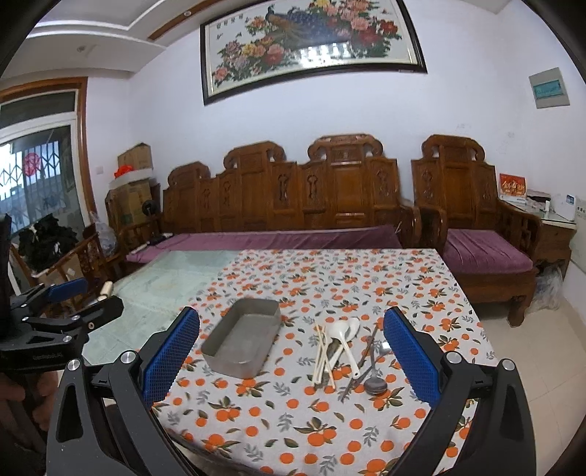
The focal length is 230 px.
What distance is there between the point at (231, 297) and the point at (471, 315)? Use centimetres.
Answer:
69.8 cm
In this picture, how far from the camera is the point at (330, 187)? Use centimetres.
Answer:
150.3 cm
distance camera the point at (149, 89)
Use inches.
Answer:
65.7 in
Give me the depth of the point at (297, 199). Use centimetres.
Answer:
158.7 cm
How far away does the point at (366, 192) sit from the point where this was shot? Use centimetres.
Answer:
142.9 cm
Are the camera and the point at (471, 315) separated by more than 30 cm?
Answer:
yes
